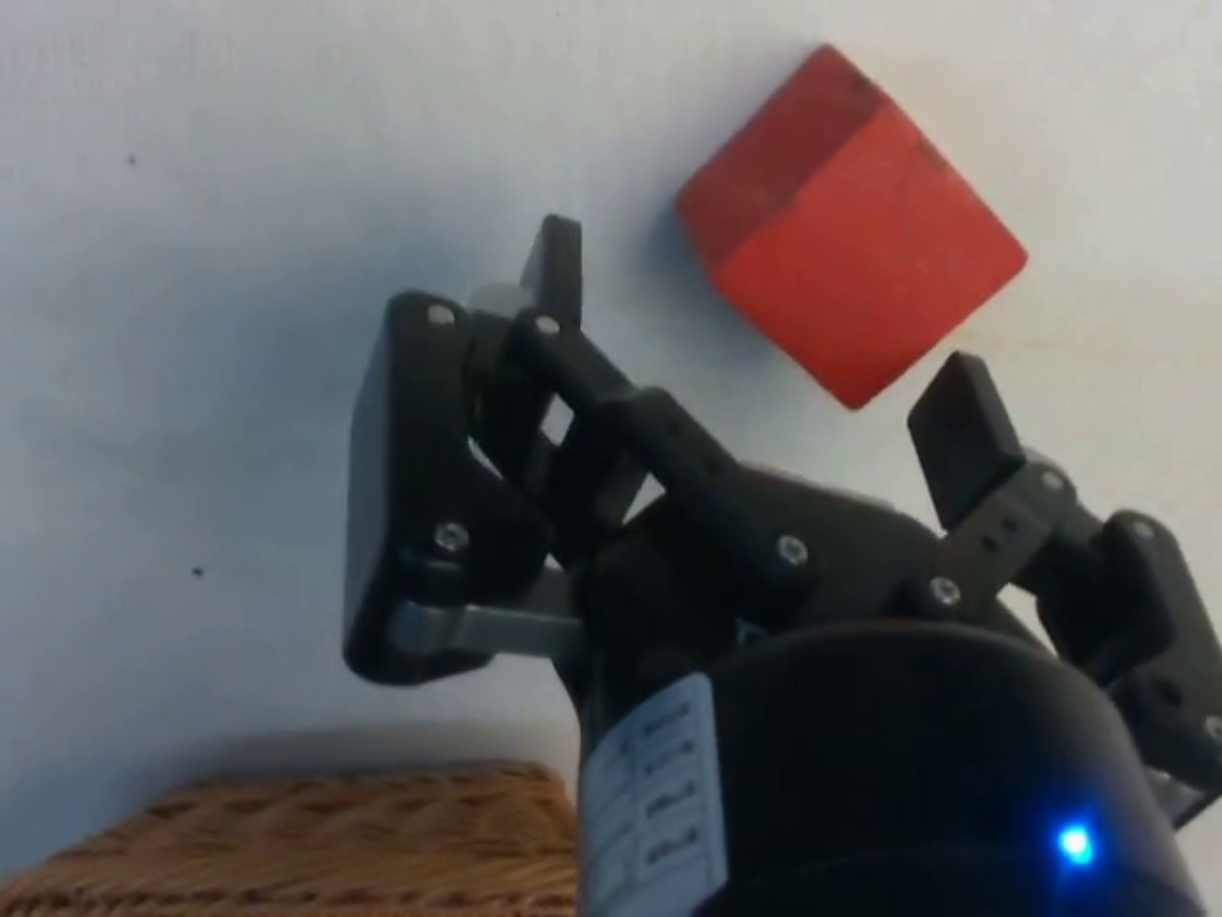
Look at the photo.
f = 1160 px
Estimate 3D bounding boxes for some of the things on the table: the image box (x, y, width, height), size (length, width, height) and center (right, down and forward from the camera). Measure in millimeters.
- red cube: [678, 46, 347, 363]; [49, 48, 50]; [49, -52, 258] mm

